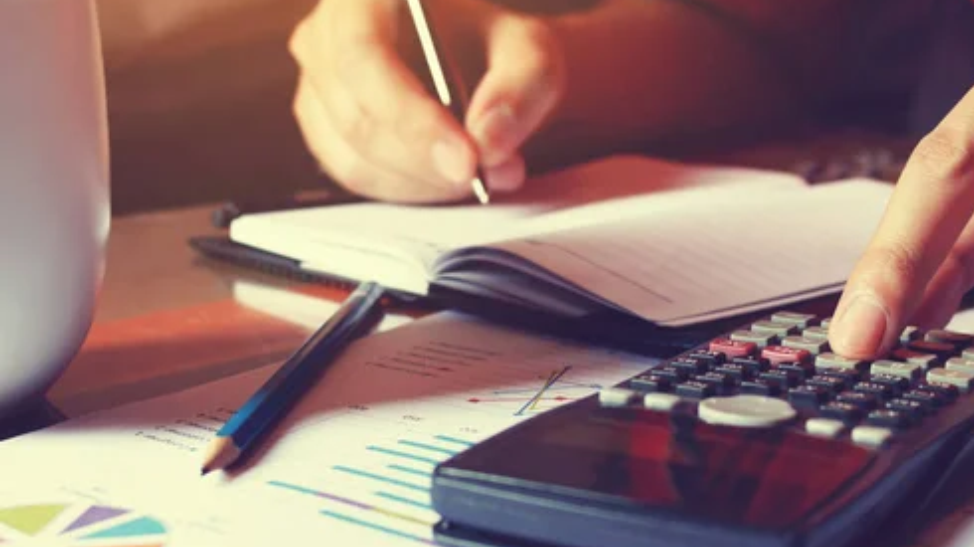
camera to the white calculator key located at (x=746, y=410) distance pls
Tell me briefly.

That's 423 millimeters.

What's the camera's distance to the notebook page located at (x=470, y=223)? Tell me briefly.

It's 662 millimeters away.

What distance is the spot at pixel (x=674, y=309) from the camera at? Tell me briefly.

About 541 millimeters.

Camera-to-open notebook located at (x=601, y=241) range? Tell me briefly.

The depth is 589 millimeters.

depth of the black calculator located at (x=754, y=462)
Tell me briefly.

Roughly 398 millimeters from the viewpoint.

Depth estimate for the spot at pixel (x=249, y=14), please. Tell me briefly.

Somewhere near 851 millimeters.

